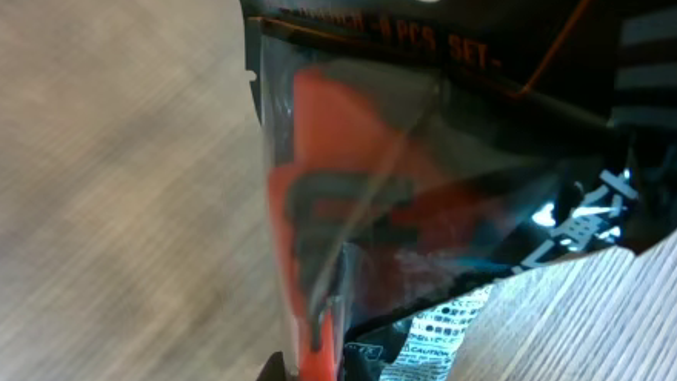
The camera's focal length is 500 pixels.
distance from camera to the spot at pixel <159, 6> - 5.8 inches.
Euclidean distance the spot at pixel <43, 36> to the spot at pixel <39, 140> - 1.1 inches.
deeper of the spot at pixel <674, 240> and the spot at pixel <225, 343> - The spot at pixel <674, 240>.
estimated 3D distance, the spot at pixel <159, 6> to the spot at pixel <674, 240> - 10.8 inches.
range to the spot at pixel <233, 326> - 6.2 inches.
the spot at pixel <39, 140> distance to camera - 5.2 inches.
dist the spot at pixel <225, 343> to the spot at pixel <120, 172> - 2.5 inches.
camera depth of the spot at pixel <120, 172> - 5.6 inches.
